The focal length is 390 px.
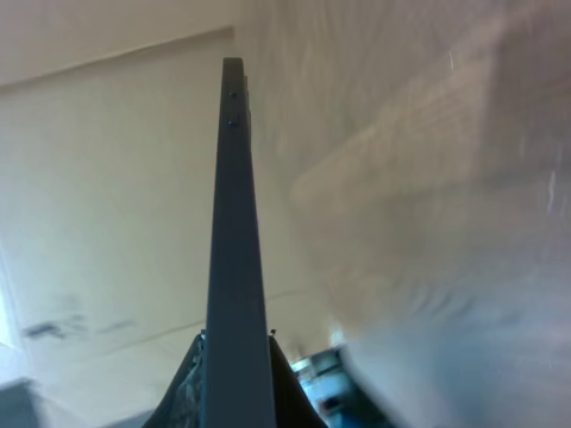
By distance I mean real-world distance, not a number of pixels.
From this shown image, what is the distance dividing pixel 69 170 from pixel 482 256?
833mm

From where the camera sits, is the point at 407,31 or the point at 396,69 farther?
the point at 396,69

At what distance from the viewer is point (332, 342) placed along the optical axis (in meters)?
0.897

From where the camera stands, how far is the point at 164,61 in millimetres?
878

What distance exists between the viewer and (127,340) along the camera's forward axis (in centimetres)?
80.3

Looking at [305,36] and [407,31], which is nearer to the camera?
[407,31]

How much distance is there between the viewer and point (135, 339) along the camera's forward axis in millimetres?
806

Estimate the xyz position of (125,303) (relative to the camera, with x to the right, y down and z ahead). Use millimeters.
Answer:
(-349, 196, 809)

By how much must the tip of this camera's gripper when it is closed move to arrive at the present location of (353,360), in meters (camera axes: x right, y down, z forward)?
(0.141, 0.253, 0.676)

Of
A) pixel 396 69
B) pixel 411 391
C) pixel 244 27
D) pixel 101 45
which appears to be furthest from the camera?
pixel 101 45

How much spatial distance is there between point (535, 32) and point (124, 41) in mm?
810

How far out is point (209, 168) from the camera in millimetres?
872

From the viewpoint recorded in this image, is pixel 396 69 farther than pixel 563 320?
Yes

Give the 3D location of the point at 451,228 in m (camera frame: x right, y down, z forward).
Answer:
(0.121, 0.011, 0.296)

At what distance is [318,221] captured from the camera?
661 mm

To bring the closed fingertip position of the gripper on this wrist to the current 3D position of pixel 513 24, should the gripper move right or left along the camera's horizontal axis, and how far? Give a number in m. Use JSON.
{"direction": "right", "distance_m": 0.116}

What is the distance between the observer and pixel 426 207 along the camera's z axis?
31.8cm

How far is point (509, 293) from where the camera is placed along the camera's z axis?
259 millimetres

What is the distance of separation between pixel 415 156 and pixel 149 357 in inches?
28.74

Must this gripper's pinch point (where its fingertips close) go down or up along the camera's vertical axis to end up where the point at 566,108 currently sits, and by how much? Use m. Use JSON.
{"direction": "up", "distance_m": 0.081}

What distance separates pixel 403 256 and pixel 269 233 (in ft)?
1.700

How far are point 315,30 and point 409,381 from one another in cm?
43.1

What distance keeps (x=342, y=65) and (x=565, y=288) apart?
0.852 feet

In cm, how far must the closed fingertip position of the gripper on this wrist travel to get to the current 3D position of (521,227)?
19.8

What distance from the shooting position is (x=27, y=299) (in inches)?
30.47

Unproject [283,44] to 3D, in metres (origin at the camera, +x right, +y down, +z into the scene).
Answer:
(-0.004, -0.230, 0.523)

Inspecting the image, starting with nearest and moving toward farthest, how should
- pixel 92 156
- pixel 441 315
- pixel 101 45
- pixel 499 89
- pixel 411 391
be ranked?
pixel 499 89 → pixel 441 315 → pixel 411 391 → pixel 101 45 → pixel 92 156
